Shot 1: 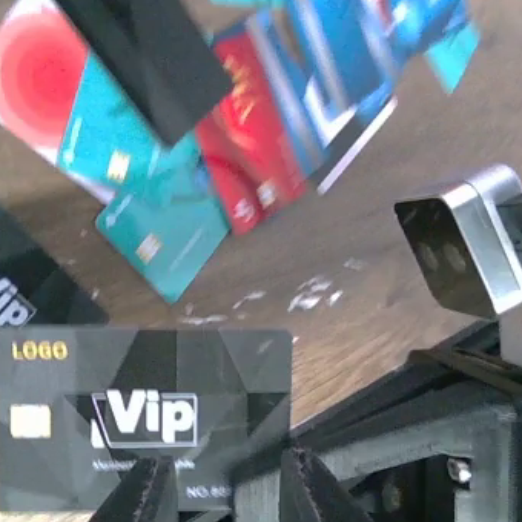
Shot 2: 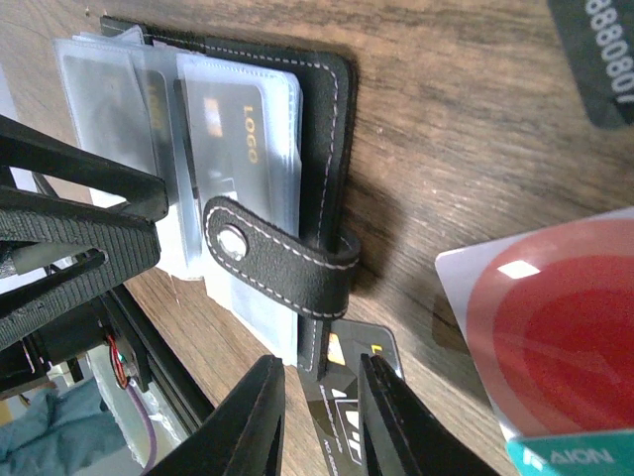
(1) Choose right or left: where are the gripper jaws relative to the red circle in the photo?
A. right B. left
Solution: B. left
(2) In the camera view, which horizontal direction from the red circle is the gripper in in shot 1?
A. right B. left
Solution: A. right
